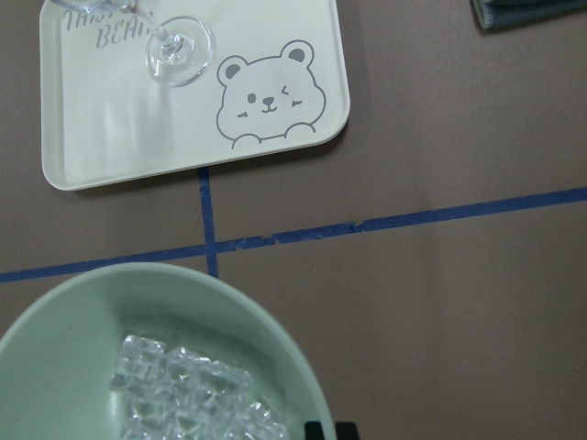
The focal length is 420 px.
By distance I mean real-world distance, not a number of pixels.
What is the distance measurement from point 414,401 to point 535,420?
0.283ft

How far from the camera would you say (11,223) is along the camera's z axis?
44.1 centimetres

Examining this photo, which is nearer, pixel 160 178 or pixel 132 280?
pixel 132 280

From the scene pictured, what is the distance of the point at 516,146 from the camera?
0.337 metres

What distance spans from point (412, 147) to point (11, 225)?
409mm

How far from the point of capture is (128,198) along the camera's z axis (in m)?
0.413

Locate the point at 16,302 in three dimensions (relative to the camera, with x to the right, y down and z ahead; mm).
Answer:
(-281, 84, 427)

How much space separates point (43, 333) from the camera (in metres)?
0.181

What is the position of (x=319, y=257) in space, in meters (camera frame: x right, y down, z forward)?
(0.021, 0.033, 0.362)

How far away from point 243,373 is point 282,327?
0.167 m

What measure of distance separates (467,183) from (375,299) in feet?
0.392

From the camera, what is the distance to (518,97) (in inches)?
13.42

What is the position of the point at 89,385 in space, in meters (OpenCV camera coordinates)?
(-0.092, 0.075, 0.190)

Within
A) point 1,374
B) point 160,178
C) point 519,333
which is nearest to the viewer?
point 1,374

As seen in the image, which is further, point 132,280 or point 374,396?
point 374,396

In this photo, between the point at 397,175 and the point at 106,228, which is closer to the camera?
the point at 397,175

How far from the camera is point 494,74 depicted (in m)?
0.347

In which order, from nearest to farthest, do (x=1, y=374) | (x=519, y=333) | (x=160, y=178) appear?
(x=1, y=374)
(x=519, y=333)
(x=160, y=178)

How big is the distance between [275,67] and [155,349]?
285 millimetres

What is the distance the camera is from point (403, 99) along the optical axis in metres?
0.363

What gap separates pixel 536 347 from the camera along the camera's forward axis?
0.316 metres

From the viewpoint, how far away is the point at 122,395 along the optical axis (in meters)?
0.193

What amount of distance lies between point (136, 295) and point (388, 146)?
0.248 m
